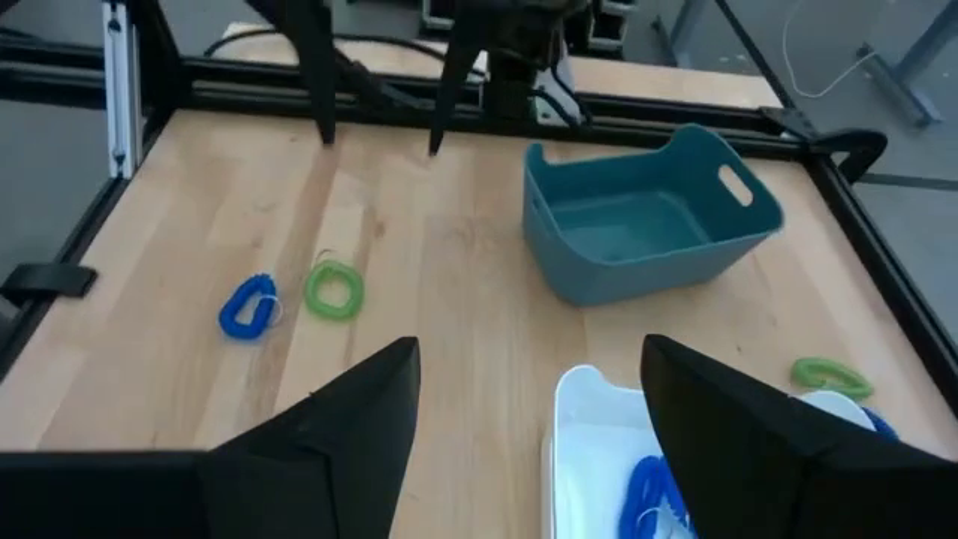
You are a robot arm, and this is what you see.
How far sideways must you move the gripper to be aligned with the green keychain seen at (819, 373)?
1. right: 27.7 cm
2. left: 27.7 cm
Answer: 1.
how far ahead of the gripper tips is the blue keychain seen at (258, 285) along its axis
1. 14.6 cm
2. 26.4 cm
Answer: 2.
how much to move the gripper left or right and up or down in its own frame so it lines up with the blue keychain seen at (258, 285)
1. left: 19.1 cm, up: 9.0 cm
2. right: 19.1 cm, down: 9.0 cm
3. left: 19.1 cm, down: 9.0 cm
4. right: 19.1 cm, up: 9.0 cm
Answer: 3.
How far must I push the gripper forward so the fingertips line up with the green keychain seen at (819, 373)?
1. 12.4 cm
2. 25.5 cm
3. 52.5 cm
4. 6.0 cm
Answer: 2.
